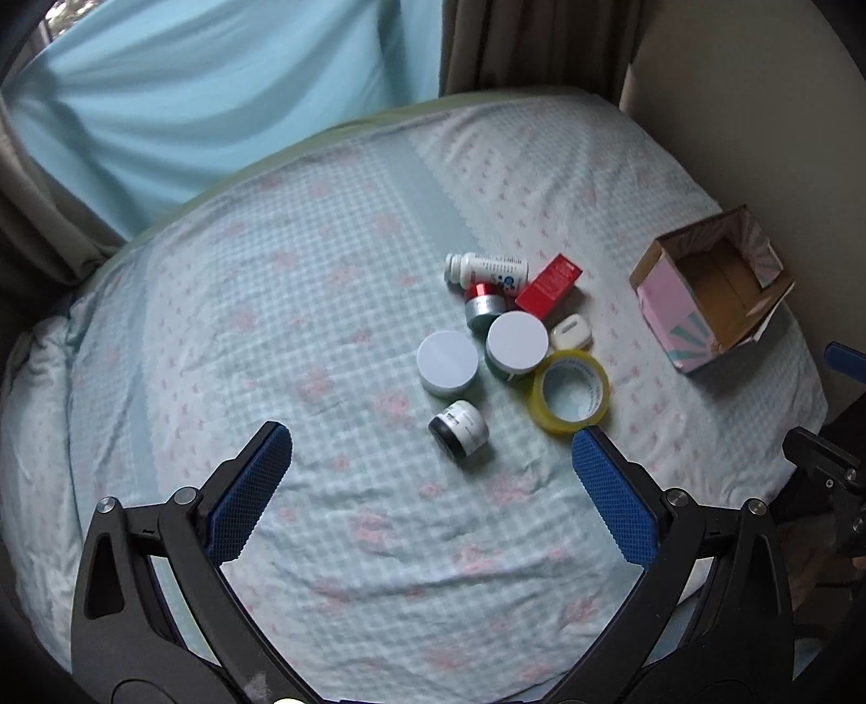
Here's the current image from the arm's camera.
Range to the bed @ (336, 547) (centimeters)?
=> 30.7 centimeters
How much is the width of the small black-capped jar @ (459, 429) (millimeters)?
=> 53 millimeters
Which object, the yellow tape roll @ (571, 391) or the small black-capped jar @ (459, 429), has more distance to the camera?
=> the yellow tape roll
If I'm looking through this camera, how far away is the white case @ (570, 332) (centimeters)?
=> 40.4 centimeters
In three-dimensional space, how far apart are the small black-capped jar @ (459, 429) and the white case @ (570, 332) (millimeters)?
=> 195 millimeters
